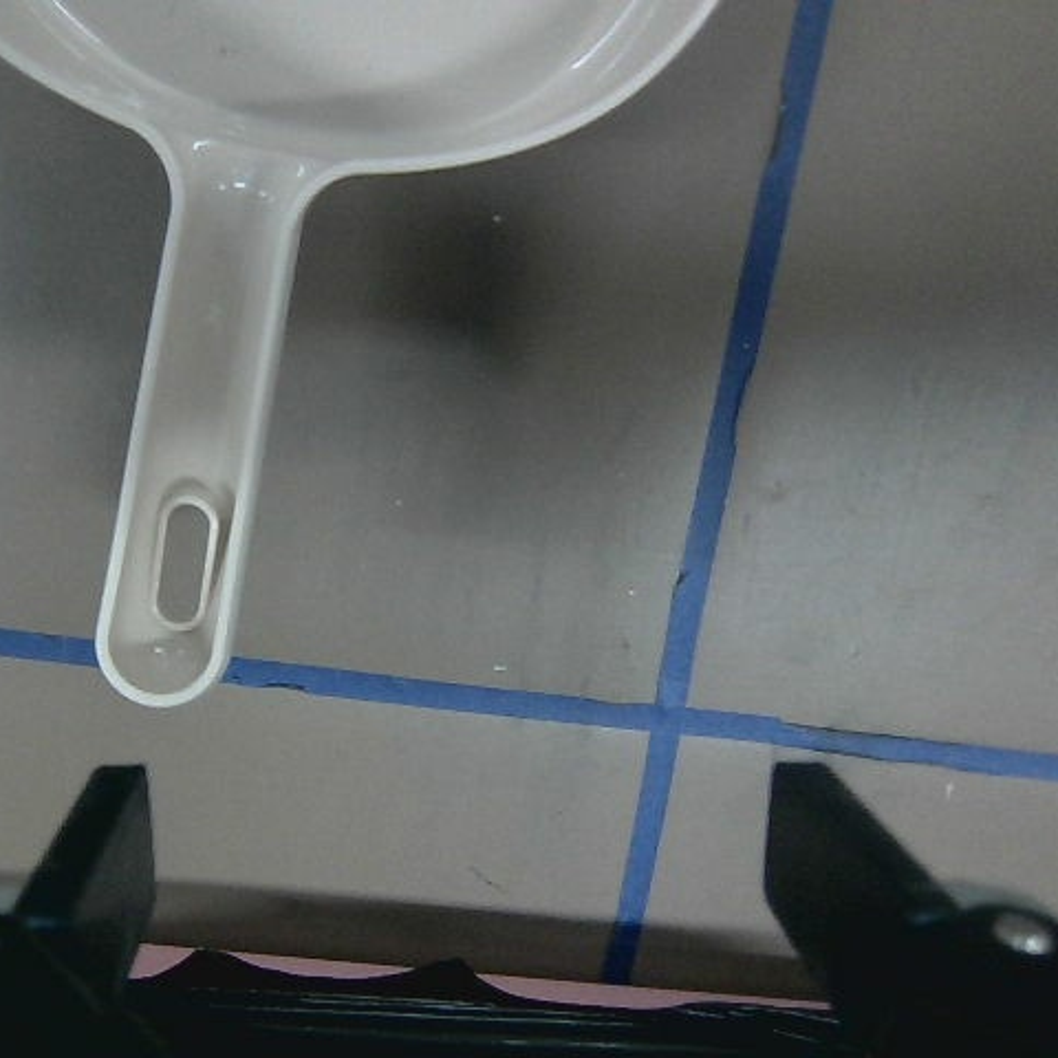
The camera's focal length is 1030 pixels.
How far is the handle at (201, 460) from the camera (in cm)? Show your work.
Real size ≈ 13.3 cm
Edge pixels: (169, 705), (242, 148)
Apparent size = √((242 − 169)² + (705 − 148)²) = 562 px
Distance from the camera = focal length × real size / apparent size = 1030 × 13.3 / 562 = 24.4 cm
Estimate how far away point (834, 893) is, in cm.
12.0
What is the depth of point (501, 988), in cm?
35.3
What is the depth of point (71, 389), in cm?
31.2
